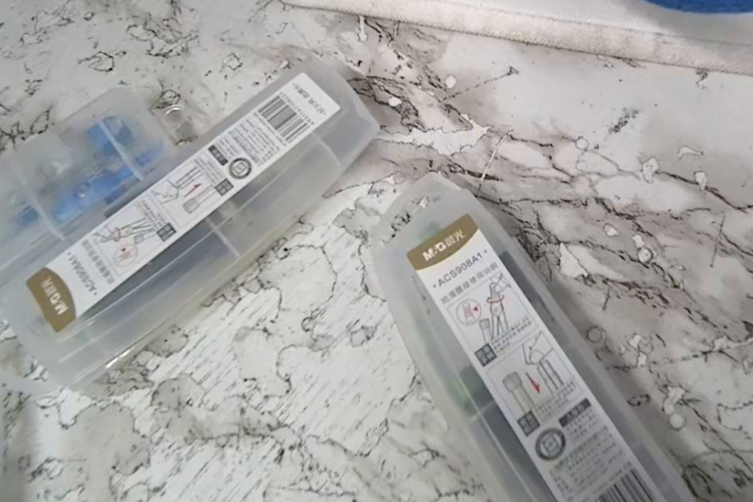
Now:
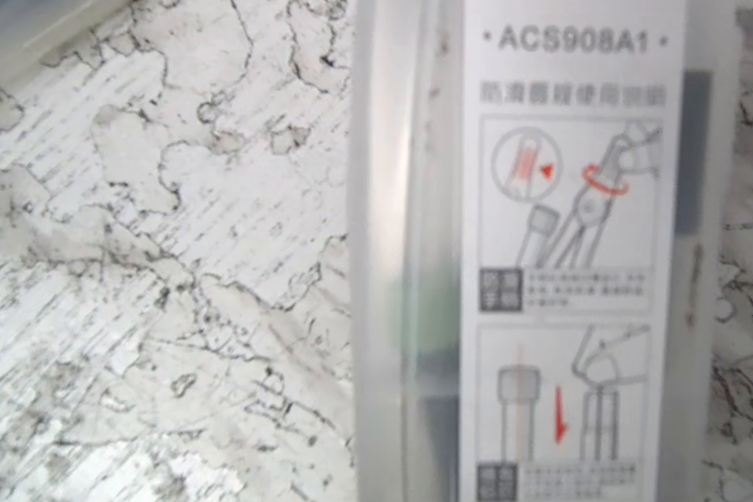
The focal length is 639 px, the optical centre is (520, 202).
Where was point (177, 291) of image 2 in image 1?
[289, 450]
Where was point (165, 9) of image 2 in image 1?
[280, 260]
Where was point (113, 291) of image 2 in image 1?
[246, 455]
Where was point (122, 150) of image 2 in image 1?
[252, 356]
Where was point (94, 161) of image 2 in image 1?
[233, 366]
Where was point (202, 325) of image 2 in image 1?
[307, 473]
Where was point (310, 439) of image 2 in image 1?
out of view
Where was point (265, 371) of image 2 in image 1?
out of view
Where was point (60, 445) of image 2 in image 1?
out of view
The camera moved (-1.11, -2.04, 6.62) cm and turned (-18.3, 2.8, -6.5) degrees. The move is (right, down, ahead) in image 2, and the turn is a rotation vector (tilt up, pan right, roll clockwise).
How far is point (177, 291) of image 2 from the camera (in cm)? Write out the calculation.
Match in image 1: (289, 450)
Lens distortion: small, but non-square pixels can throw off triangulation
Depth by eye ≈ 13.8 cm
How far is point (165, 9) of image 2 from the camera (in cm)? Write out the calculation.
Match in image 1: (280, 260)
Lens distortion: small, but non-square pixels can throw off triangulation
Depth by eye ≈ 14.8 cm
